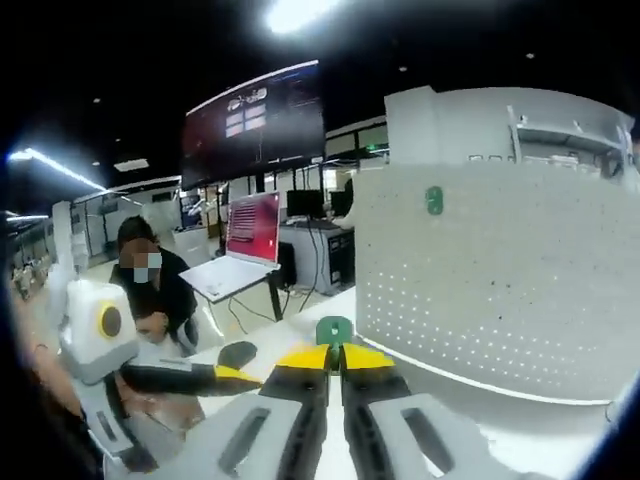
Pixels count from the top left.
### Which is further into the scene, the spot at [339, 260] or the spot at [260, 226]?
the spot at [339, 260]

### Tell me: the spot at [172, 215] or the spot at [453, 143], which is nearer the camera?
the spot at [453, 143]

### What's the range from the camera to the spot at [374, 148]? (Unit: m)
about 3.52 meters

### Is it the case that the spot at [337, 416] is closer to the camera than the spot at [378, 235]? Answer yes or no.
yes

